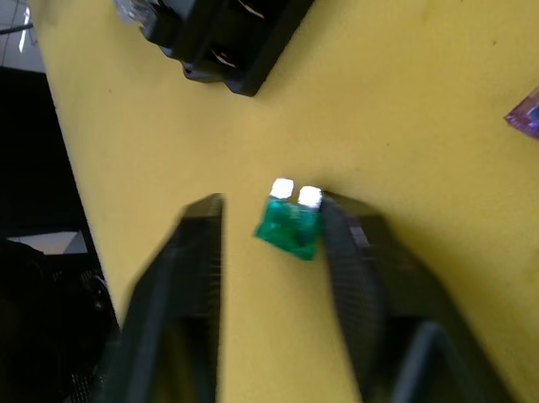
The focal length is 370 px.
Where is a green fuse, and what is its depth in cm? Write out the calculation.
Pixel: (289, 226)
Edges: (282, 249), (306, 187)
Apparent span = sqrt((306 - 282)**2 + (249 - 187)**2) = 66 px
Actual span ~ 1.8 cm
Distance = focal length * actual span / apparent span = 370 * 1.8 / 66 = 10.1 cm
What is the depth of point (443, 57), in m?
0.082
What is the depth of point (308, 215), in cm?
9.7
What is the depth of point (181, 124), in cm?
14.5
